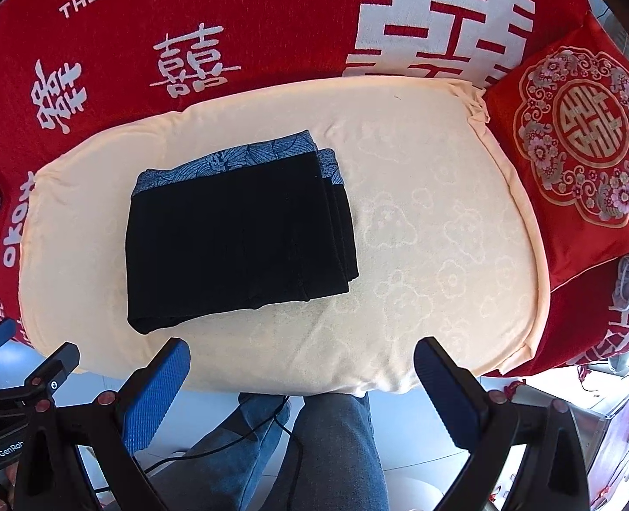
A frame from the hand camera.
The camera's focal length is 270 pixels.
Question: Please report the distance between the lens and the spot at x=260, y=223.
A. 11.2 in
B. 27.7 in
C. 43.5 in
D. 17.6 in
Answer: A

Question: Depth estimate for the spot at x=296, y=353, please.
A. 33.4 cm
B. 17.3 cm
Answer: A

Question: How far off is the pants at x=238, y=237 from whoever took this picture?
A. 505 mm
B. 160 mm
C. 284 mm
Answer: C

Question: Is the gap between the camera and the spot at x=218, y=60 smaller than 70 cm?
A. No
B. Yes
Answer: B

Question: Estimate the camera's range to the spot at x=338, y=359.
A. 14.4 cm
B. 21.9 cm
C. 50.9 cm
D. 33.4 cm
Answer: D

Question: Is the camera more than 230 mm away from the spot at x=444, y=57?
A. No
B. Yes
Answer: B

